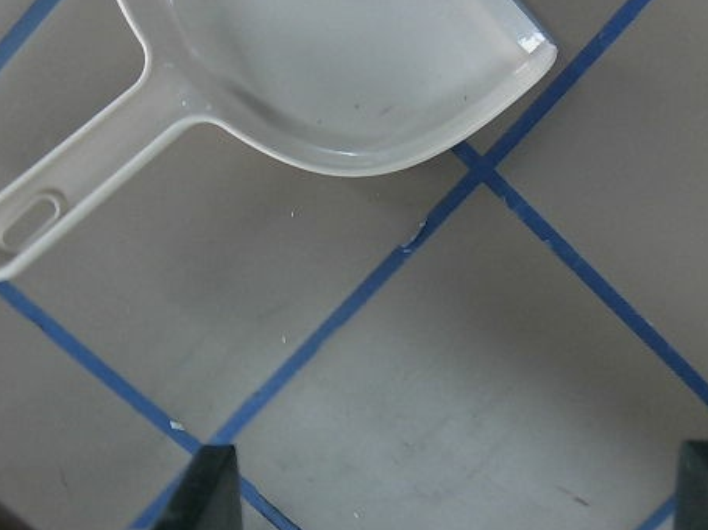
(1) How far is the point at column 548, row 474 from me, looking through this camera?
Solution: Looks like 44.0 centimetres.
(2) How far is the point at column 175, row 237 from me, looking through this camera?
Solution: Looks like 42.8 centimetres.
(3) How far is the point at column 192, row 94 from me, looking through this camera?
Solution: Looks like 39.9 centimetres.
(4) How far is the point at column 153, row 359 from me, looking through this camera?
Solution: Looks like 43.5 centimetres.
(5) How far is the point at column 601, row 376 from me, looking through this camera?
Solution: Looks like 43.3 centimetres.
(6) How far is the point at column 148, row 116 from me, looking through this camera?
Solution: Looks like 36.6 centimetres.
